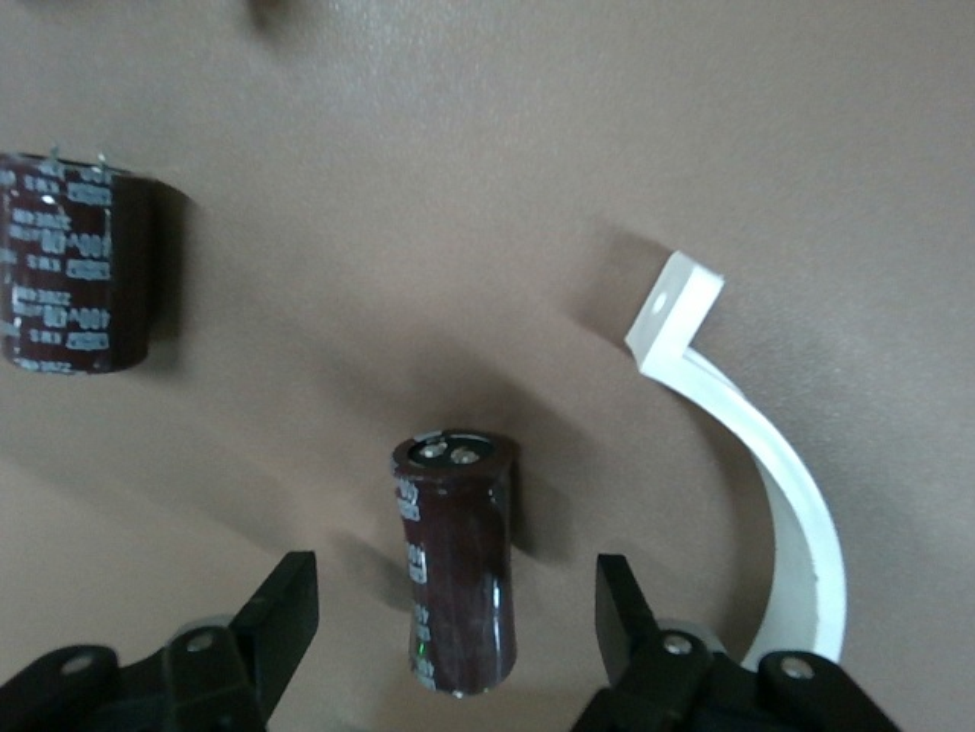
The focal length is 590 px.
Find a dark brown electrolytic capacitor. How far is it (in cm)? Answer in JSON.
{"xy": [451, 473], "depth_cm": 13.5}
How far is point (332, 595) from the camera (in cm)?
17.6
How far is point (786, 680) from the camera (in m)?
0.098
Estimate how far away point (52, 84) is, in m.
0.141
